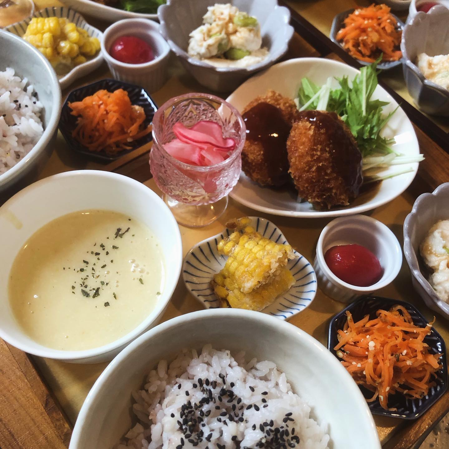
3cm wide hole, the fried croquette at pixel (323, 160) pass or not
No
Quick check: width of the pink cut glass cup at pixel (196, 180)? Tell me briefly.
The estimated width of the pink cut glass cup at pixel (196, 180) is 6.6cm.
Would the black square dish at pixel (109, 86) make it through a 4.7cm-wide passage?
No
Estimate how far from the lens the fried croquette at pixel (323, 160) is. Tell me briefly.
In this image, the depth of the fried croquette at pixel (323, 160) is roughly 41.1cm.
